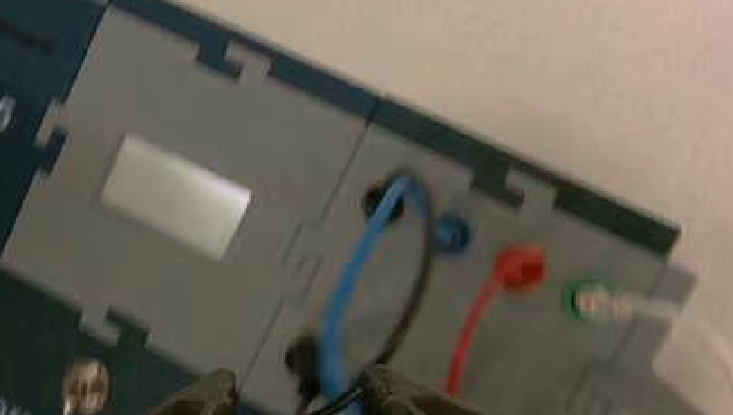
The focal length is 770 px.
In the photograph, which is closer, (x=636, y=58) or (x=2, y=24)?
(x=2, y=24)

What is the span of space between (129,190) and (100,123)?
2.6cm

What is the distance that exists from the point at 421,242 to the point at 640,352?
0.074 meters

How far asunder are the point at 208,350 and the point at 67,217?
7.0cm

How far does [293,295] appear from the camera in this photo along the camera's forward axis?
0.255 m

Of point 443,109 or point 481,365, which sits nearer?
point 481,365

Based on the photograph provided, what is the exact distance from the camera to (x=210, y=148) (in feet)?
0.850

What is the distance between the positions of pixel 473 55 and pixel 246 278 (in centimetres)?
14.8

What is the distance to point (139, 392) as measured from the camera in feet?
0.849

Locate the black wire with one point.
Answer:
(408, 302)

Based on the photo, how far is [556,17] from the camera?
1.108ft

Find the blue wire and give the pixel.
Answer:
[342,287]

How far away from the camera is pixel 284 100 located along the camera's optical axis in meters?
0.257

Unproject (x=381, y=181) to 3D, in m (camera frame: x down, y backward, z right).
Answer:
(-0.008, -0.254, 0.004)

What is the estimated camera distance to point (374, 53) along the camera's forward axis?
344mm

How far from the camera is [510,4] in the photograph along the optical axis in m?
0.340

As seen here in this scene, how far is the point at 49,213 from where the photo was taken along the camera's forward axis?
263 millimetres

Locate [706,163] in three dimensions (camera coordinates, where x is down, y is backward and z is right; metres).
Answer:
(-0.017, -0.331, 0.134)
